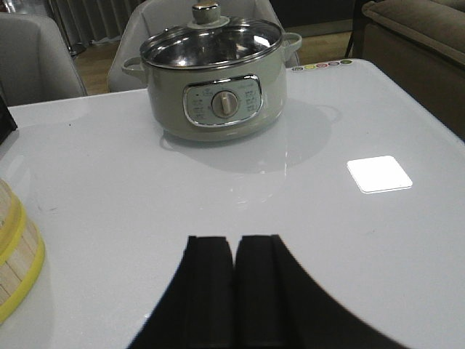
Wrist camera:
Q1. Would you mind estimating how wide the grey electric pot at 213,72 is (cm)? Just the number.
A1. 25.5

